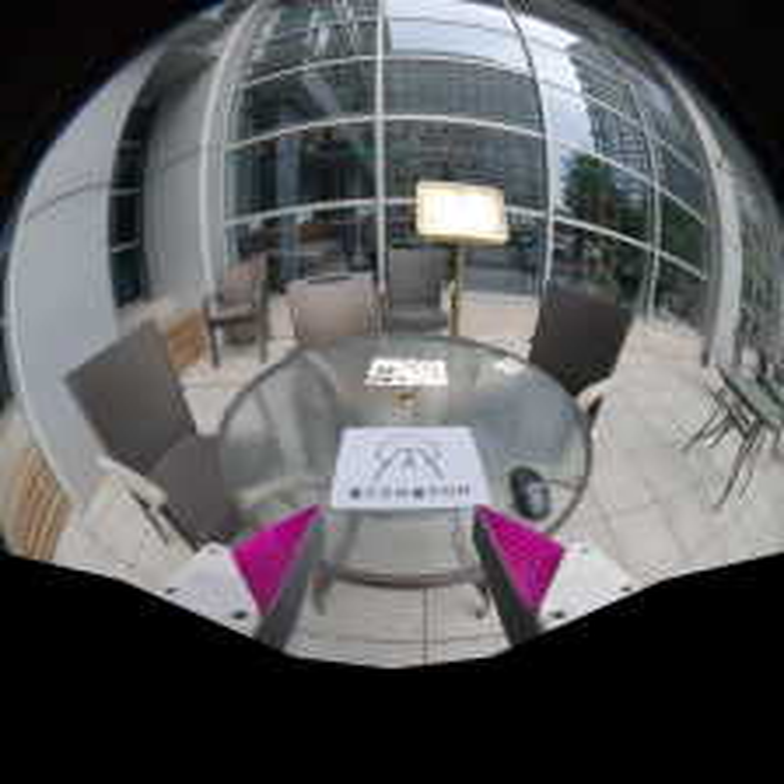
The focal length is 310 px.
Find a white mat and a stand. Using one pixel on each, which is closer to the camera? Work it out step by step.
White mat: at (418, 474), depth ≈ 53.1 cm
Stand: at (456, 218), depth ≈ 123.3 cm
Compare the depths: 53.1 < 123.3
Closer: white mat
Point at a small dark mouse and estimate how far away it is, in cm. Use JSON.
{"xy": [526, 488], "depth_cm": 44.1}
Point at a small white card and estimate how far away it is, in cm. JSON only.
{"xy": [407, 372], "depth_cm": 87.1}
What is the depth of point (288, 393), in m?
0.785
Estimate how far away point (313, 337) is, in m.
1.663
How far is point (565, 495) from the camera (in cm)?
46.5
